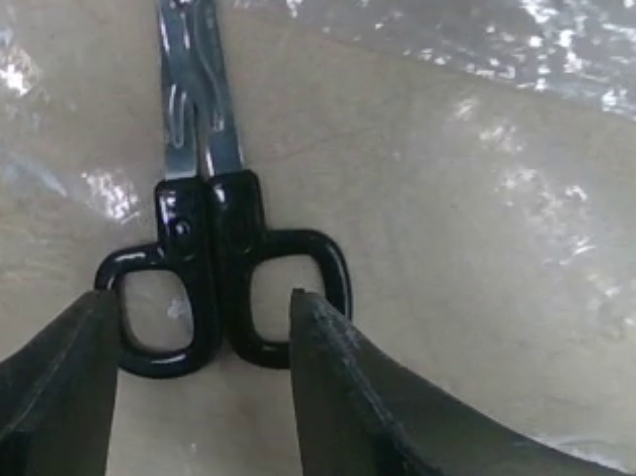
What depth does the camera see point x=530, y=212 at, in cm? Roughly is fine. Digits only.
19
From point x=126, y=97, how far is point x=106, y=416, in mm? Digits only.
91
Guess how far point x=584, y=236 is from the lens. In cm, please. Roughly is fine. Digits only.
19
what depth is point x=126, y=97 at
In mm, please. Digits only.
192
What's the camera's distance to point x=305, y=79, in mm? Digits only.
191
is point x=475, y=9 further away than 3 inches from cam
yes
